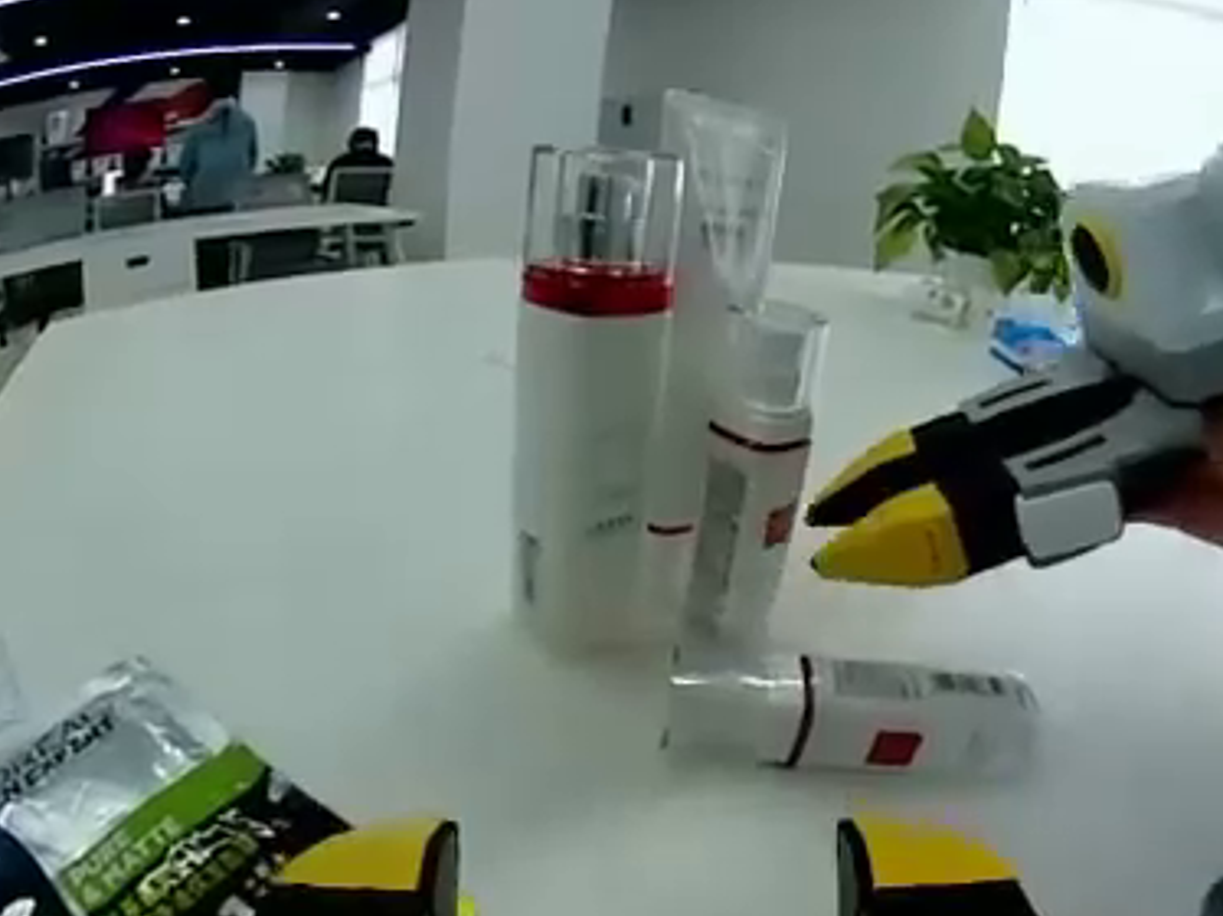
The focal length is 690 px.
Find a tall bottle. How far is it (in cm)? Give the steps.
Pixel: (590, 449)
Edge pixels: (519, 398), (663, 402)
Size in pixels = sqrt((663 - 519)^2 + (402 - 398)^2) = 144 px
Real size ≈ 4.4 cm
Distance from the camera = focal length * real size / size in pixels = 690 * 4.4 / 144 = 21.1 cm
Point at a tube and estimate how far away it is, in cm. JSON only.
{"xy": [711, 302], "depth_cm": 22.1}
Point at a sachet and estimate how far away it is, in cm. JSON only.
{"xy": [99, 842], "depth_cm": 12.9}
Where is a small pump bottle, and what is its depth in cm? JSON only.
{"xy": [753, 515], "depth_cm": 21.9}
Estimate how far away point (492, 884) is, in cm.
14.9
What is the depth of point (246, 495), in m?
0.307
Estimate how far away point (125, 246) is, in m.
1.612
